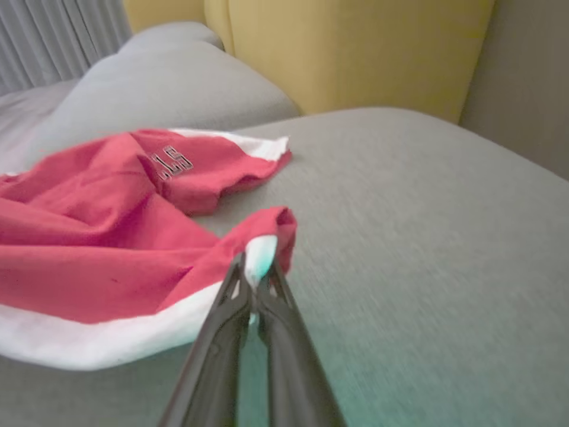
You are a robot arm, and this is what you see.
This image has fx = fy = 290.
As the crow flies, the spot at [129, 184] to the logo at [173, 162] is 8 centimetres.
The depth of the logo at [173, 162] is 25 centimetres.
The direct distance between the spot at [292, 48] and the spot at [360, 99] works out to 20 centimetres.
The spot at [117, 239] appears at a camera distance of 16 centimetres.
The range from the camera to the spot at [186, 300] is 11 centimetres.
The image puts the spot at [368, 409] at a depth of 13 centimetres.
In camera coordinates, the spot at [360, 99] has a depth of 55 centimetres.
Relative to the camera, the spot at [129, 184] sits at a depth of 17 centimetres.
